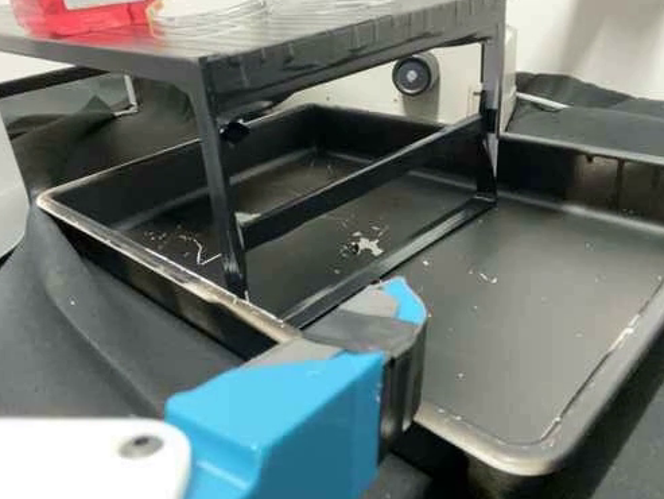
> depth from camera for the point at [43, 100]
79.0 centimetres
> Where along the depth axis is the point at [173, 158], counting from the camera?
49.8 centimetres
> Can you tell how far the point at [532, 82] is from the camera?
70.8 centimetres
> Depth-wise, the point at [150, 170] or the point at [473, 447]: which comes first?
the point at [473, 447]
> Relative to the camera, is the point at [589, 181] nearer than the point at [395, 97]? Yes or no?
yes
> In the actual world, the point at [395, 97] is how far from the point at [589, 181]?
23.3 centimetres
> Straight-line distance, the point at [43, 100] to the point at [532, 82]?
61.9 centimetres
